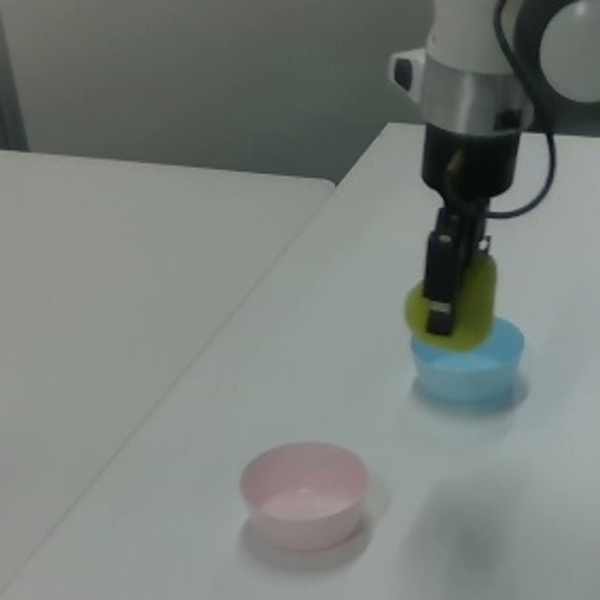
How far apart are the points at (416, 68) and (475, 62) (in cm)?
7.0
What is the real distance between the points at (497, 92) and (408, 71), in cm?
9.5
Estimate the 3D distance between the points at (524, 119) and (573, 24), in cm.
16.0
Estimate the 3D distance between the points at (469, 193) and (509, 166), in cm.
3.8
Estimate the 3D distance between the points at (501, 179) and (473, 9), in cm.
13.7
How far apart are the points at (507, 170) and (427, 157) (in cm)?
6.3
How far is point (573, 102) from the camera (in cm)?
84.6
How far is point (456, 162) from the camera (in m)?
0.988
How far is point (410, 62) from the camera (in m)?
1.003
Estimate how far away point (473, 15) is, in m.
0.914
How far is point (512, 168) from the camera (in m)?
1.003
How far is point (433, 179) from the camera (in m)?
1.008
